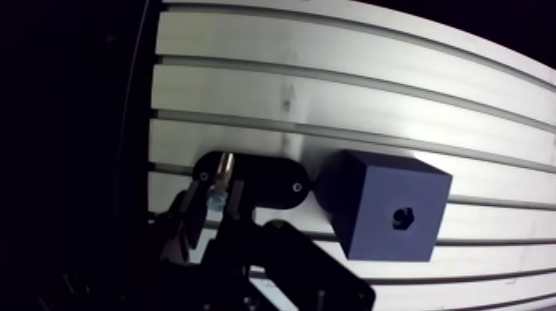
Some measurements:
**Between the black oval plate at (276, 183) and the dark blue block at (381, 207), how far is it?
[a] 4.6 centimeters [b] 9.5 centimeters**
b

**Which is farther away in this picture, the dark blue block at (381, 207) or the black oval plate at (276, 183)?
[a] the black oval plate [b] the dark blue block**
a

